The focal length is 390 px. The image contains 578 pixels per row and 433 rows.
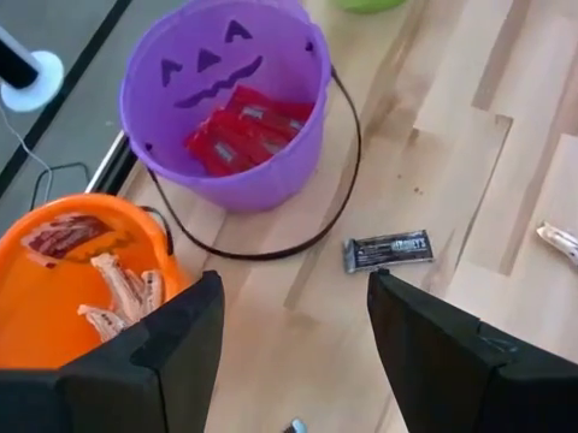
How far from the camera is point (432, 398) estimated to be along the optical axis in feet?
0.248

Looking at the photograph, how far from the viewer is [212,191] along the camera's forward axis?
0.997ft

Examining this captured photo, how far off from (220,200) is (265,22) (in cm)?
16.5

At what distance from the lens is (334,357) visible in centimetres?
36.1

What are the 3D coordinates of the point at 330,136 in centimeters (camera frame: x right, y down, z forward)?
(4.4, -8.7, 42.7)

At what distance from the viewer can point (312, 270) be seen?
38.7 cm

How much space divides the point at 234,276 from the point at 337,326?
0.113 metres

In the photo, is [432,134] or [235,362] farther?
[432,134]

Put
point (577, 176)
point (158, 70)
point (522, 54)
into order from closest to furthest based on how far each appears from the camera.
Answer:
point (158, 70) < point (577, 176) < point (522, 54)

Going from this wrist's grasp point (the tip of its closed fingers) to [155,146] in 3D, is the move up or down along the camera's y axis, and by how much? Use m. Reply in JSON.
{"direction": "up", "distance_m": 0.083}

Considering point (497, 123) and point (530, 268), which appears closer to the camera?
point (530, 268)

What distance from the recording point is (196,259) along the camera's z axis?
40.5cm

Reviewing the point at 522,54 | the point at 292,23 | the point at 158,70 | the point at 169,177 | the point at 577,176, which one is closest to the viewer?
the point at 169,177

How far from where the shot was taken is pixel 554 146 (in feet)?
1.289

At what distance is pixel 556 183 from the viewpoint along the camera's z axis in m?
0.382

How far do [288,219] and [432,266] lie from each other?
146 mm

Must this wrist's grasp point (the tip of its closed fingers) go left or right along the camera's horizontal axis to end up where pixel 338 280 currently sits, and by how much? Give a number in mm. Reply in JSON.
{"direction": "right", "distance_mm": 45}

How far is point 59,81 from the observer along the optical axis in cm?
157.8

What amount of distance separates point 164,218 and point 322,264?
0.587 ft

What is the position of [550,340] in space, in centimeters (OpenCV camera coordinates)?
(22.2, 10.6, 34.4)

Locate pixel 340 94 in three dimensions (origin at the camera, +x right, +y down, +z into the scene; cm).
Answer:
(5.6, -13.6, 44.0)

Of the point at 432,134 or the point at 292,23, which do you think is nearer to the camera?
the point at 292,23

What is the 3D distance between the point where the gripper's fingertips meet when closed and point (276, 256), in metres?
0.286

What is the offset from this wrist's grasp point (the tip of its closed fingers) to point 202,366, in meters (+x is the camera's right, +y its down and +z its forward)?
(-0.021, 0.011, -0.029)

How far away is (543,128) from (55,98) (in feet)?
5.775

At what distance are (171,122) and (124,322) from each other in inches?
8.06

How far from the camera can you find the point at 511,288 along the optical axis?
36.0 cm
